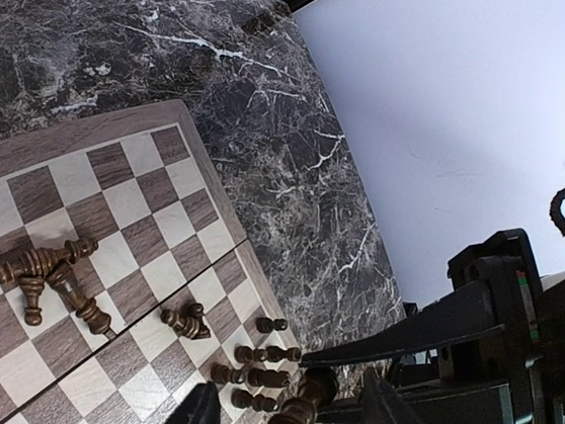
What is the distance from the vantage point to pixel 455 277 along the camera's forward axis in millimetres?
164

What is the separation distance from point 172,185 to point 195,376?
5.90 inches

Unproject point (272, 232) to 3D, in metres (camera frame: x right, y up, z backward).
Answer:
(-0.011, -0.023, -0.396)

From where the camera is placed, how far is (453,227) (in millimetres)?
652

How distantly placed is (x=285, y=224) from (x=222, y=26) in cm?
27.5

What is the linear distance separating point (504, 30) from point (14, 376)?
30.81 inches

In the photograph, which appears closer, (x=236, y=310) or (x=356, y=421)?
(x=356, y=421)

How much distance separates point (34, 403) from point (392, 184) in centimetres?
68.4

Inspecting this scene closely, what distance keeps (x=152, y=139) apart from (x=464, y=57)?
0.575m

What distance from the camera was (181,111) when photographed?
0.293 meters

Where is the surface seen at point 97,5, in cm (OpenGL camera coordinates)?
(-17.9, 19.9, -26.2)

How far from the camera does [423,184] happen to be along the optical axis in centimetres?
66.0

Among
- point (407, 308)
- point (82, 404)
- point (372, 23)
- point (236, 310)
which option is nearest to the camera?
point (82, 404)

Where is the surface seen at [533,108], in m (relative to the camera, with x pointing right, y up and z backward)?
(0.461, 0.190, -0.505)

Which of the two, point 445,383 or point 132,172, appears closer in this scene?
point 445,383

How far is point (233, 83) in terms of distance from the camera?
0.404 meters

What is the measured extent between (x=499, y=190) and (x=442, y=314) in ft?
1.941

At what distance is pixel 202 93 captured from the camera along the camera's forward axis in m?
0.357

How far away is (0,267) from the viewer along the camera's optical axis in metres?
0.140

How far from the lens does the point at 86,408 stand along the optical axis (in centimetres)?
16.5

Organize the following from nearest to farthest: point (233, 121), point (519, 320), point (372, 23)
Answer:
point (519, 320) → point (233, 121) → point (372, 23)

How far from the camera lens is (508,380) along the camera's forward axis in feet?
0.332

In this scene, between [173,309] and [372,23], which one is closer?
[173,309]
